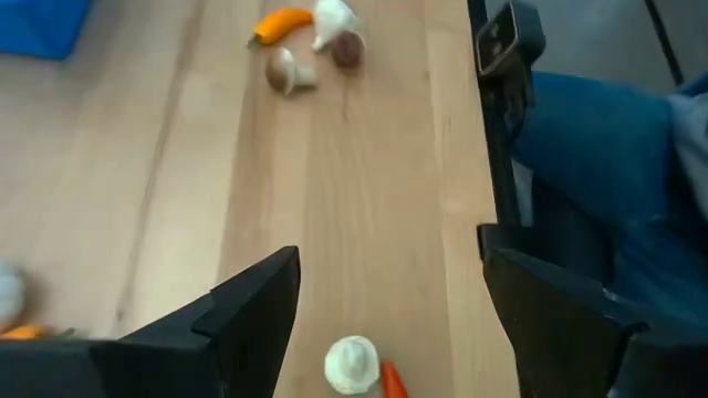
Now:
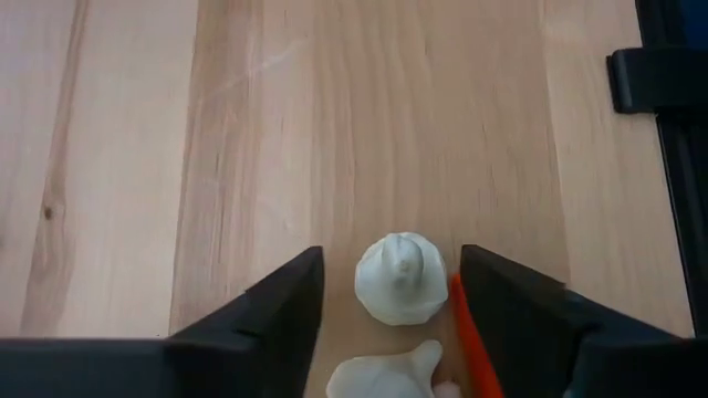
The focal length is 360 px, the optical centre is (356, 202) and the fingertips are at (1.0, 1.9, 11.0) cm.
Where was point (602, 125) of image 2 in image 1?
[473, 270]
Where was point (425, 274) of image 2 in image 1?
[368, 363]
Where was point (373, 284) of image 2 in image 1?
[337, 369]
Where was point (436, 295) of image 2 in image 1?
[373, 375]
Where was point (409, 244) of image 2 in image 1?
[359, 345]
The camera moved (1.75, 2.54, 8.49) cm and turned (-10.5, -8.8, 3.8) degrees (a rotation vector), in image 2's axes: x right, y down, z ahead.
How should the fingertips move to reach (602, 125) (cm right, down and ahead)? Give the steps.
In image 1: (473, 270)
Lens distortion: small
With the camera's turn undone = (473, 270) rotated by (10.5, 8.8, -3.8) degrees = (538, 195)
Disparity in y = 195 - 125 = 70 px
Pixels from centre = 195 - 202 = -7 px
Depth = (focal length * move down - pixels from centre * move ahead) / disparity = (360 * 2.54 - (-7) * 8.49) / 70 = (914.4 - (-59.43)) / 70 = 973.83 / 70 = 13.9 cm
Right of the camera = (x - centre x) * depth / focal length = (602 - 356) * 13.9 / 360 = 9.5 cm
Down from the camera = (y - centre y) * depth / focal length = (125 - 202) * 13.9 / 360 = -3.0 cm
From the fingertips = (right, down, depth) - fingertips = (9.5, -3.0, 13.9) - (1.0, 1.9, 11.0) = (8.5, -4.9, 2.9) cm
Between the fingers? no
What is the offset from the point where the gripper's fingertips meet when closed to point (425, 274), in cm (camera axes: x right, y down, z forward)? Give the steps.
In image 1: (368, 363)
Lens distortion: small, but the shift is too small to rely on once the turn is undone
Estimated depth ≈ 11.3 cm
Right of the camera = (x - centre x) * depth / focal length = (425 - 356) * 11.3 / 360 = 2.2 cm
Down from the camera = (y - centre y) * depth / focal length = (274 - 202) * 11.3 / 360 = 2.3 cm
From the fingertips = (right, down, depth) - fingertips = (2.2, 2.3, 11.3) - (1.0, 1.9, 11.0) = (1.2, 0.4, 0.3) cm
Between the fingers? yes
